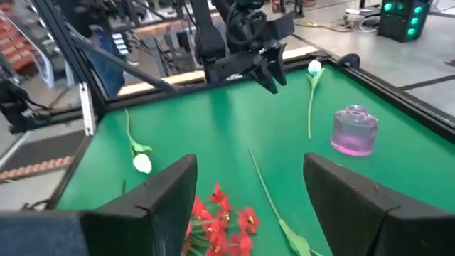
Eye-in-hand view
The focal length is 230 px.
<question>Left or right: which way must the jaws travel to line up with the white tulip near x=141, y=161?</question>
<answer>left</answer>
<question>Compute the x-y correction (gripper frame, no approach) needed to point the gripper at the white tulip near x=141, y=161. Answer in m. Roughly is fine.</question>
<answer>0.18 meters left, 0.17 meters down</answer>
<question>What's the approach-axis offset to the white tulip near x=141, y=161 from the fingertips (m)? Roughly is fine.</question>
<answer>around 0.30 meters</answer>
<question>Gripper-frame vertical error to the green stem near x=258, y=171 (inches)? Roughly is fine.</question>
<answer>7 inches down</answer>
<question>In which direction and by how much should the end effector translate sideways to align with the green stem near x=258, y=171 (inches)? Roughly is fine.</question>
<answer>2 inches right</answer>
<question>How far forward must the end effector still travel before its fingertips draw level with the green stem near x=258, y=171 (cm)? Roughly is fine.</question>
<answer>around 27 centimeters</answer>
